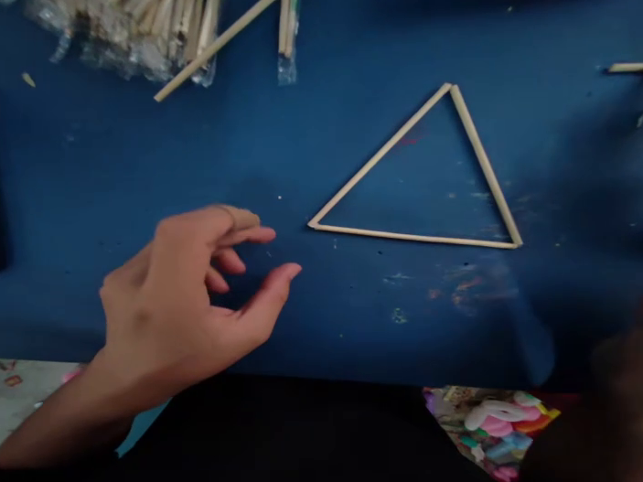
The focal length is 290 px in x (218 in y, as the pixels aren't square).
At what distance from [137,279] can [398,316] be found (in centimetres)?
18.1

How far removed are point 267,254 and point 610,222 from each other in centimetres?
23.6

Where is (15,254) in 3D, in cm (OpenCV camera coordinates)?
(-22.8, 1.1, 18.5)

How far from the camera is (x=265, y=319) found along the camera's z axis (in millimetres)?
157

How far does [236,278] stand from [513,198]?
0.201m

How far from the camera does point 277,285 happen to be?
167mm

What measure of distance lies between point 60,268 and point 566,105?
0.371 meters

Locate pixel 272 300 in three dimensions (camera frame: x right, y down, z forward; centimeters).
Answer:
(-2.9, 4.5, 16.1)

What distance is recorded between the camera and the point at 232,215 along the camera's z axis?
12.6 centimetres

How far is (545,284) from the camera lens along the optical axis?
9.32 inches

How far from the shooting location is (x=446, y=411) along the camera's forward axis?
124.0 cm

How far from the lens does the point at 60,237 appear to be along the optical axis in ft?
0.615

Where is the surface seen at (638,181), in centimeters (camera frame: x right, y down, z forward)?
(20.4, -4.8, 24.4)

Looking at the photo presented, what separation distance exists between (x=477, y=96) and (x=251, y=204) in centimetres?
16.4

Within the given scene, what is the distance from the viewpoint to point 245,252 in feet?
0.666

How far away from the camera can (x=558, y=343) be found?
244mm

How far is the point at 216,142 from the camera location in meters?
0.197
